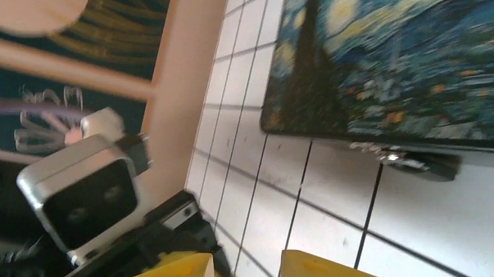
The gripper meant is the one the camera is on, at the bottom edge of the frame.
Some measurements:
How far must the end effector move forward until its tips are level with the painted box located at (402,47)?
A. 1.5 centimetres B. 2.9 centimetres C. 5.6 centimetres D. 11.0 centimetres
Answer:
D. 11.0 centimetres
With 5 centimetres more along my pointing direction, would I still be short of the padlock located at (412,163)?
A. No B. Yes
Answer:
B. Yes
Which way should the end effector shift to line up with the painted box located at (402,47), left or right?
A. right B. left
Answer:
A. right
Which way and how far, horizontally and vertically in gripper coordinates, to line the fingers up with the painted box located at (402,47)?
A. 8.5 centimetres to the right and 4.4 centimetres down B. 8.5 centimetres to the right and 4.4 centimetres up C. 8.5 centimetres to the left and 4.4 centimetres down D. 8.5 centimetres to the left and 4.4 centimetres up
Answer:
B. 8.5 centimetres to the right and 4.4 centimetres up
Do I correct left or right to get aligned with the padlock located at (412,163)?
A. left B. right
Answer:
B. right
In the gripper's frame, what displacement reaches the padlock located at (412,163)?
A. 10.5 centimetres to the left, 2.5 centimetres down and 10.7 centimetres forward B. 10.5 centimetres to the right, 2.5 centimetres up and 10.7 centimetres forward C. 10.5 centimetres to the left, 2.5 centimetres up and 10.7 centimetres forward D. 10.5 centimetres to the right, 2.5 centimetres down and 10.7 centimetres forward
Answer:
D. 10.5 centimetres to the right, 2.5 centimetres down and 10.7 centimetres forward
